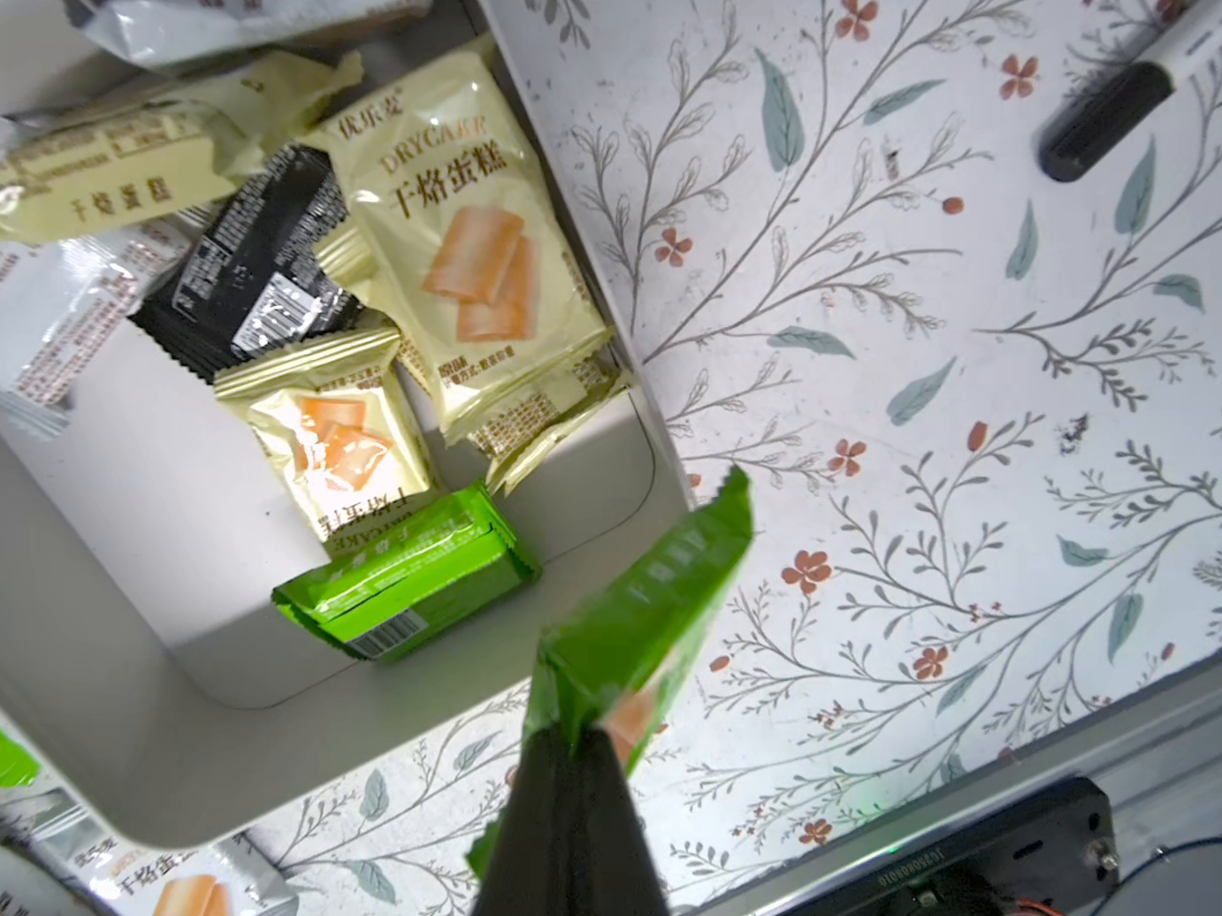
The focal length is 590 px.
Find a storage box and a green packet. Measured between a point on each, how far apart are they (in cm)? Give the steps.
Storage box: pixel (86, 560), depth ≈ 19.7 cm
Green packet: pixel (446, 563), depth ≈ 19.2 cm
Offset in the image plane ≈ 12.0 cm
Depth offset = 19.7 − 19.2 = 0.5 cm
Straight-line distance = √(offset in the image plane² + depth offset²) = √(12.0² + 0.5²) = 12.0 cm
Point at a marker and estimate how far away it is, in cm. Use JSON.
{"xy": [1171, 59], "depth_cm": 19.5}
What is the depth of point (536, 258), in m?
0.153
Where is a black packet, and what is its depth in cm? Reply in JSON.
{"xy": [245, 298], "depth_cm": 17.3}
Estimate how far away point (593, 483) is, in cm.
21.9
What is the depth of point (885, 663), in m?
0.262
